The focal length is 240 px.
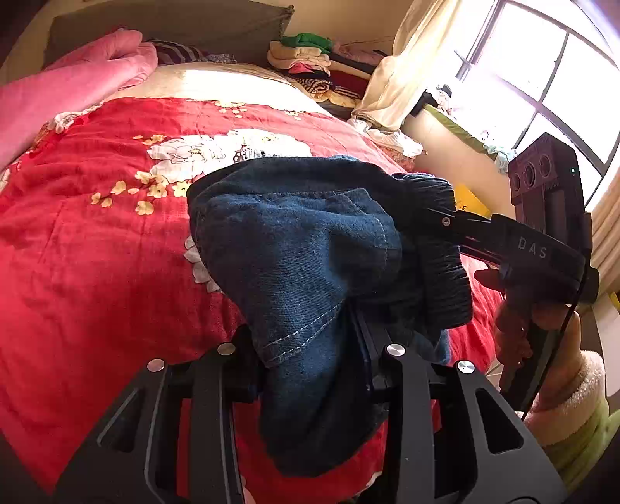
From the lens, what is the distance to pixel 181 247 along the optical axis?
201 millimetres

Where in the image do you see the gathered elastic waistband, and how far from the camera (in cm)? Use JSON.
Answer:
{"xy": [442, 271], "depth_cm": 12.6}

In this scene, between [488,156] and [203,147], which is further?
[488,156]

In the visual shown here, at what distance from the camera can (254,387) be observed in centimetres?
6.8

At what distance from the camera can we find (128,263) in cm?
16.8

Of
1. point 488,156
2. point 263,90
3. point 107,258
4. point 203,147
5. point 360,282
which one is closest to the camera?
point 360,282

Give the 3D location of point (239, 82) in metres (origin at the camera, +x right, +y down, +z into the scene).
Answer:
(-0.294, -0.692, 0.799)

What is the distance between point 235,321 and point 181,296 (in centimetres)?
4.9

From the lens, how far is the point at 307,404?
7.8 cm

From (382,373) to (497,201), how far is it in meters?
1.66

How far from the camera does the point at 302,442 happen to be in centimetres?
7.2

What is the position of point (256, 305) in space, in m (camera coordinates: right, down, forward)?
(-0.020, 0.022, 0.086)

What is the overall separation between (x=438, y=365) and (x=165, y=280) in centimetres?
19.8

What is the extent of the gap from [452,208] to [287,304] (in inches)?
4.47

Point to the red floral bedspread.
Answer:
(97, 240)

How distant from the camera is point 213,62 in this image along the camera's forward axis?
3.880ft

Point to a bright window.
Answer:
(543, 78)

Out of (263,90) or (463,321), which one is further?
(263,90)

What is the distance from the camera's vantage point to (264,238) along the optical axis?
0.10 meters

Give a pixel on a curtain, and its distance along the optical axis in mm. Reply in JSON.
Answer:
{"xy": [419, 66], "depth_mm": 1233}

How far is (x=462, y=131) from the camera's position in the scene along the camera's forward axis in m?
1.30
